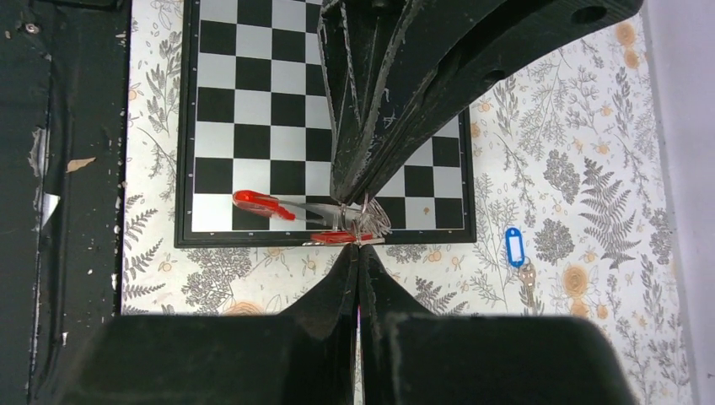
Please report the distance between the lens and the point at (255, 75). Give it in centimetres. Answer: Roughly 37.2 centimetres.
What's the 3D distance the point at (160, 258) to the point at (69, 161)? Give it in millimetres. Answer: Somewhere around 123 millimetres.
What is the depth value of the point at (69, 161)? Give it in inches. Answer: Roughly 13.3 inches from the viewpoint.
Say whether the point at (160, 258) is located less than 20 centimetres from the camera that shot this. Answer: No
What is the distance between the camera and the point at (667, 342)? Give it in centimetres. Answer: I'd say 50.2 centimetres.
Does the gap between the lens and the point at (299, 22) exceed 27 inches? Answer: No
